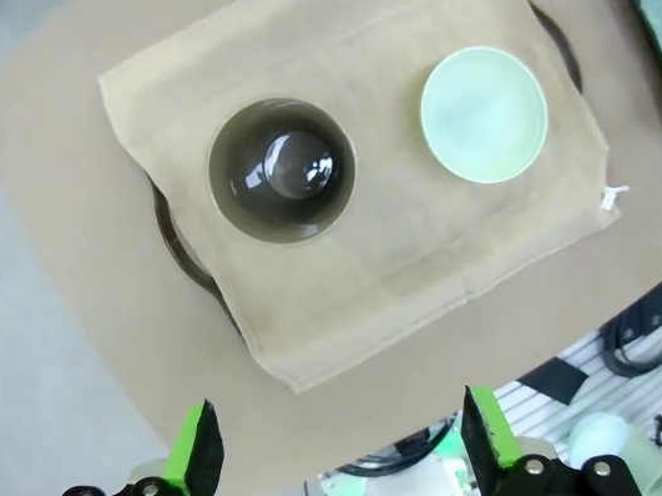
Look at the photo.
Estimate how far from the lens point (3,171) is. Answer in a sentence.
That's 15.7 inches.

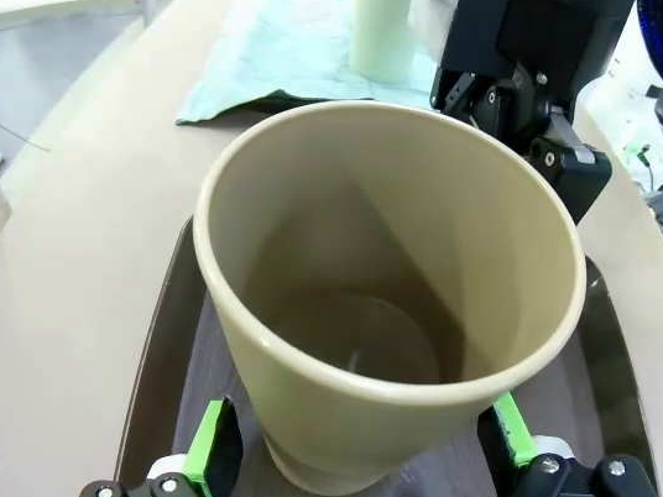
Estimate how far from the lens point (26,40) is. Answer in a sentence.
That's 94.1 inches.

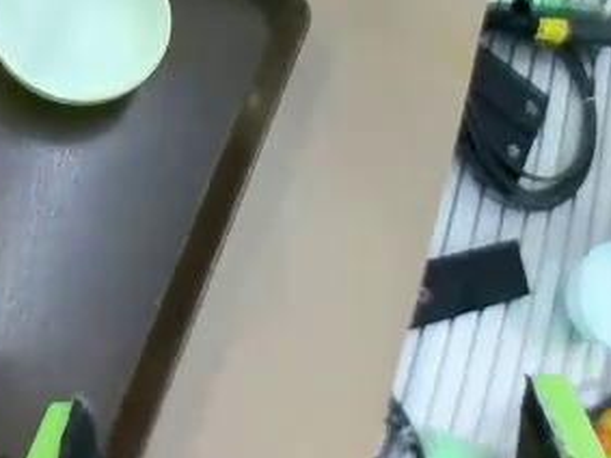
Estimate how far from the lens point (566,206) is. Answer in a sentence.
That's 32.9 inches.

